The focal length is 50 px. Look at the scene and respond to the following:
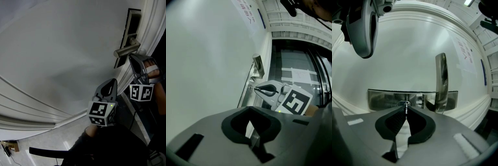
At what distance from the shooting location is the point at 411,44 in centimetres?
15.6

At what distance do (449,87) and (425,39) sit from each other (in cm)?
21.8

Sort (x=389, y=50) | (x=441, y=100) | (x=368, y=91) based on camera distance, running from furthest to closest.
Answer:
(x=389, y=50) > (x=368, y=91) > (x=441, y=100)

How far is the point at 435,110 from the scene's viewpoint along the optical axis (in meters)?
0.111

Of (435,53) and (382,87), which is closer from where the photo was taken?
(382,87)

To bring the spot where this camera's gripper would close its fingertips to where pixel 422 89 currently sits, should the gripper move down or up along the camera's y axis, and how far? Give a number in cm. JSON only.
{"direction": "up", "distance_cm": 3.0}

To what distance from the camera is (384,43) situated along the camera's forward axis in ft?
0.463

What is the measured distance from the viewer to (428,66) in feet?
0.529

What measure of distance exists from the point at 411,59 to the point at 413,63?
0.016 metres

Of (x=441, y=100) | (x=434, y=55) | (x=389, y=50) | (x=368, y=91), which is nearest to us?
(x=441, y=100)

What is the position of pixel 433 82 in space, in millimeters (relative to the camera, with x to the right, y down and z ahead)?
(63, -1, 161)

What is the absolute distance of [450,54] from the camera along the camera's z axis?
0.181 meters

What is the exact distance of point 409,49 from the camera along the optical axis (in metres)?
0.154

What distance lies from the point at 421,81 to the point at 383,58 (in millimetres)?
154

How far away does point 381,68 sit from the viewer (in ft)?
0.451

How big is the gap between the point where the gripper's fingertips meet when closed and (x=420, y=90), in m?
0.065

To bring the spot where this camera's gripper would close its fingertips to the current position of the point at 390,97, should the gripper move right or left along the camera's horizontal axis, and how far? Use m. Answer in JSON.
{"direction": "left", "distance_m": 0.052}

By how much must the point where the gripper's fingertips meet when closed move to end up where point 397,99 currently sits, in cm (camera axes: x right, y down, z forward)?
(-3.0, -0.3, 2.3)

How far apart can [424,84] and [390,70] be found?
0.392 ft

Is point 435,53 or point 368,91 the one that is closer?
point 368,91

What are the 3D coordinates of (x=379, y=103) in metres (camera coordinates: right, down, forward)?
(-0.108, 0.065, 0.121)

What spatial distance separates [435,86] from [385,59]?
194 mm

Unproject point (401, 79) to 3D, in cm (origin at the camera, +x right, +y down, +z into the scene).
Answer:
(-4.0, -1.2, 14.6)

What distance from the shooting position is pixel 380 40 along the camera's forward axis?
0.138 m

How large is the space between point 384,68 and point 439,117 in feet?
0.621

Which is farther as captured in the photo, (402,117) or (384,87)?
(384,87)

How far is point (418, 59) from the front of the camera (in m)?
0.157
